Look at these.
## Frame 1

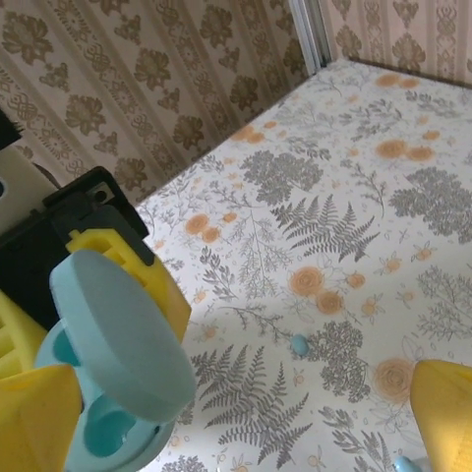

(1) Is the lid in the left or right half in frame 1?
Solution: left
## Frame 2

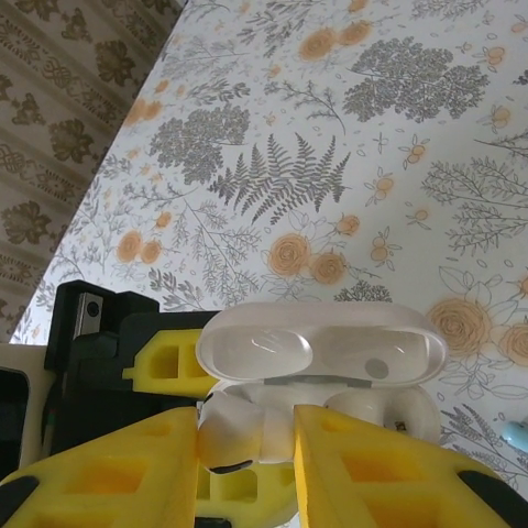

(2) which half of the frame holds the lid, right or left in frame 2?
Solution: right
